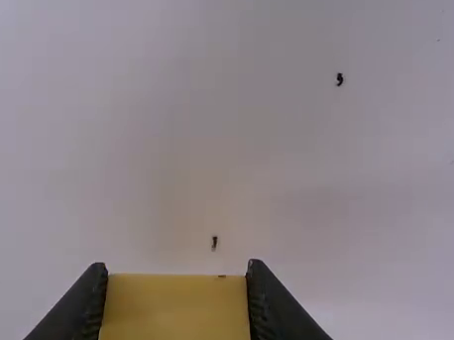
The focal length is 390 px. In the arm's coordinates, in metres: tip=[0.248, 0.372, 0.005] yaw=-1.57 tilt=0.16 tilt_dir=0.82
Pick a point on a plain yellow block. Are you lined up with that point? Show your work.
Plain yellow block: pixel (174, 320)
Where the gripper would land: (178, 283)
Gap right in the image ≈ 0.001 m
Gap up in the image ≈ 0.003 m
Image right, in the arm's axes = (cos(yaw), sin(yaw)) = (cos(-1.57), sin(-1.57)) = (0.001, -1.000)
Image up, in the arm's axes = (-sin(yaw), cos(yaw)) = (1.000, 0.001)
Move = gap right * image right + gap up * image up = 0.001 * (0.001, -1.000) + 0.003 * (1.000, 0.001) = (0.003, -0.001) m
Target = tip + move = (0.248, 0.372) + (0.003, -0.001) = (0.251, 0.371) m
Distance to move = sqrt(0.003^2 + (-0.001)^2) = 0.003 m
Lined up (within 0.02 m)? 0.003 < 0.02, so yes
